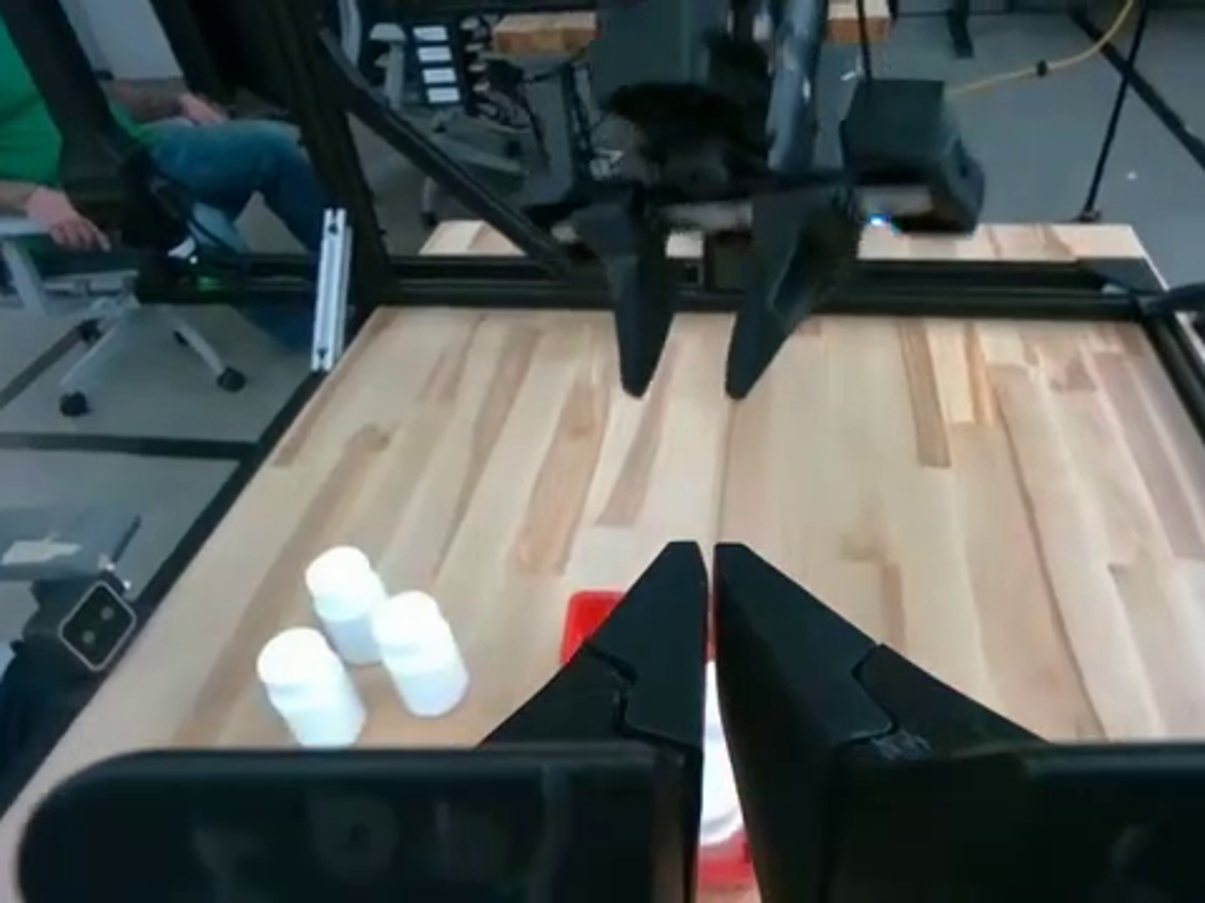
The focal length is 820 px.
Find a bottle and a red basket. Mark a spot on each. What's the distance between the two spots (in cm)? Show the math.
Bottle: at (412, 635), depth ~ 44.0 cm
Red basket: at (719, 869), depth ~ 40.4 cm
Gap in the image plane ~ 19.4 cm
Depth gap = 44.0 - 40.4 = 3.6 cm
Total distance = sqrt(gap in the image plane**2 + depth gap**2) = sqrt(19.4**2 + 3.6**2) = 19.7 cm
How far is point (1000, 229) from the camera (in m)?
0.86
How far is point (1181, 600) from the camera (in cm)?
50.2
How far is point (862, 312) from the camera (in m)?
0.77
